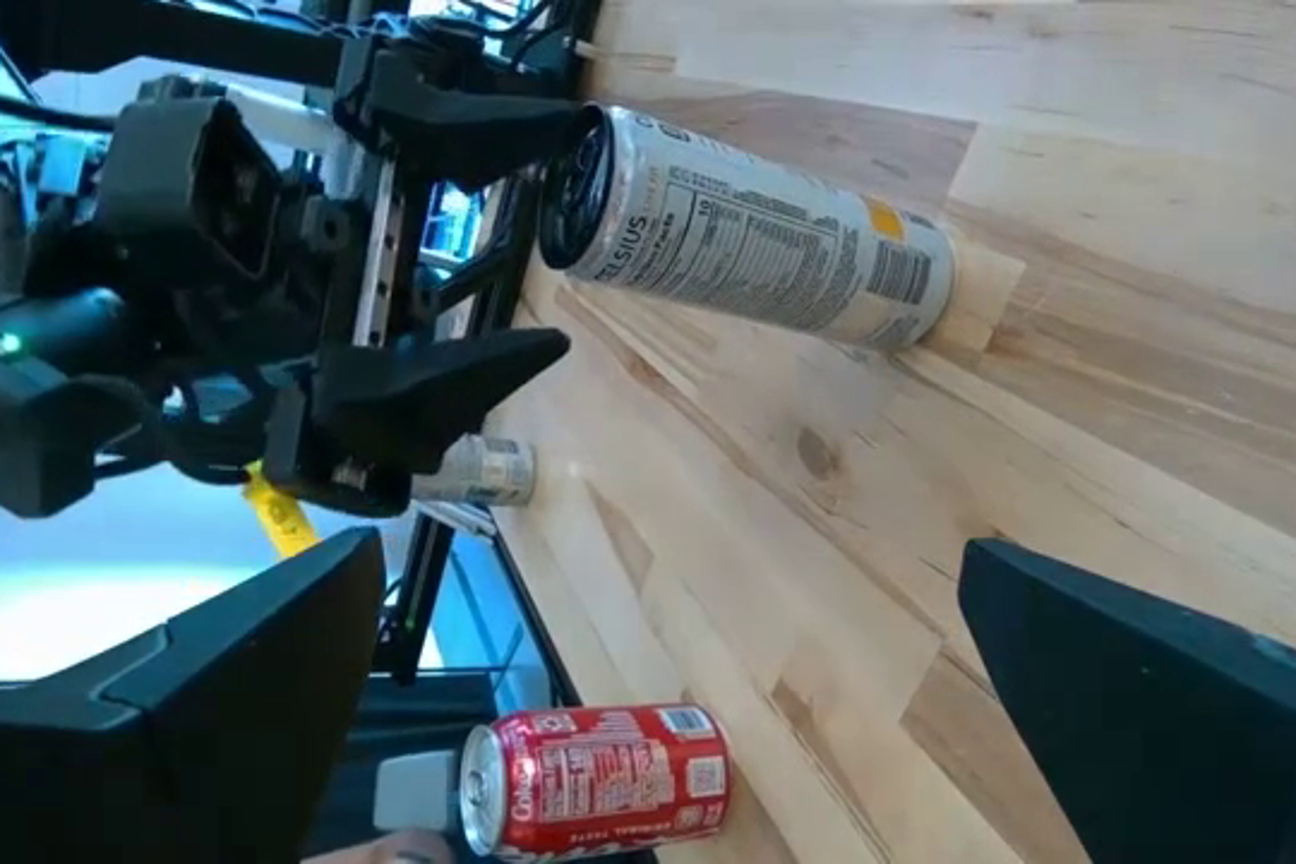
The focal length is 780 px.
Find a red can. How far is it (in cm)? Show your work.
Pixel: (594, 781)
Opposite edges: (461, 788), (729, 779)
Apparent size = √((729 − 461)² + (788 − 779)²) = 268 px
Actual size ≈ 13.0 cm
Distance from the camera = focal length × actual size / apparent size = 780 × 13.0 / 268 = 37.8 cm
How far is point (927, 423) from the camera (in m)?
0.311
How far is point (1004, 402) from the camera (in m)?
0.282
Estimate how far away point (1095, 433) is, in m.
0.251
